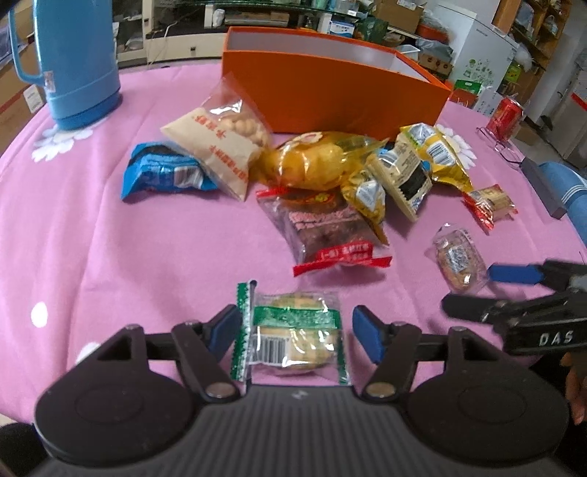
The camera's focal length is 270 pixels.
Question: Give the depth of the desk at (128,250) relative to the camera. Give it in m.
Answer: 0.183 m

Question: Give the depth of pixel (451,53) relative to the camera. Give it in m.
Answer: 1.275 m

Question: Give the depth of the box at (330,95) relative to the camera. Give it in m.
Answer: 0.270 m

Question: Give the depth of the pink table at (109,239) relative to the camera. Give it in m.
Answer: 0.185 m

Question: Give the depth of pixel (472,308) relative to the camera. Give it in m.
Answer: 0.142 m

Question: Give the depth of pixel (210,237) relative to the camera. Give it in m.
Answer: 0.206 m

